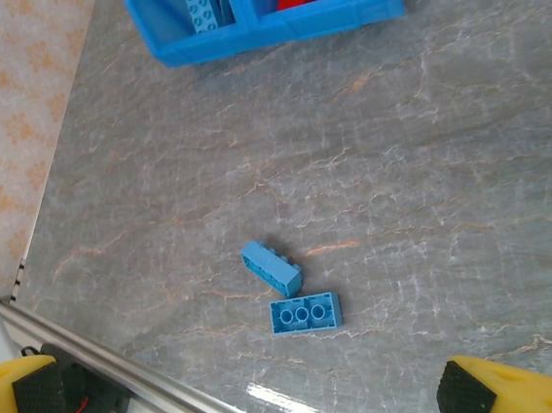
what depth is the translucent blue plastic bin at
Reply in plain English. Looking through the camera, the translucent blue plastic bin is about 48.7 centimetres away.
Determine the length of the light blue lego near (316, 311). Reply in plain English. The longest visible dimension of the light blue lego near (316, 311) is 6.8 centimetres.
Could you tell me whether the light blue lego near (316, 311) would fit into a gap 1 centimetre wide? no
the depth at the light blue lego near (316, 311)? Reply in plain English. The photo places the light blue lego near (316, 311) at a depth of 35.4 centimetres.
